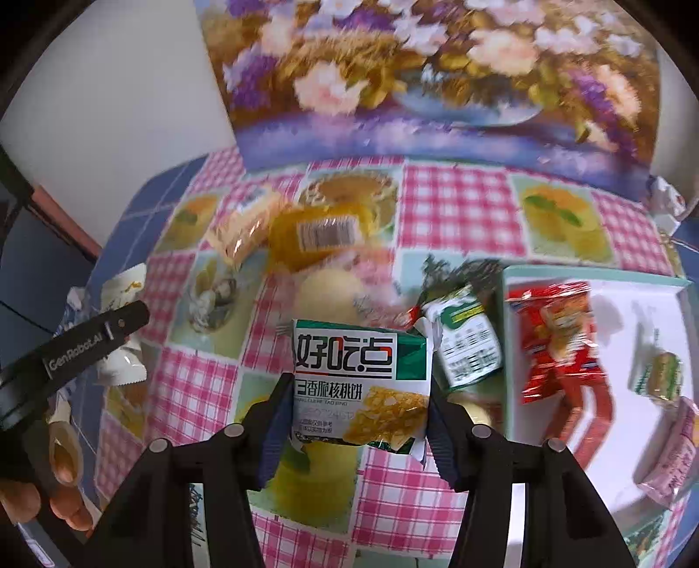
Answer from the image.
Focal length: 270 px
### Which object, the orange-striped wrapper or the pale round bun, has more distance to the camera?
the orange-striped wrapper

### What does the green-and-white biscuit packet measure across? No need to be exact.
0.05 metres

### Find which of the yellow pack and the red snack bag lies farther from the camera.
the yellow pack

### What is the distance between the camera and the green-and-white biscuit packet? No need to be exact.
0.10 metres

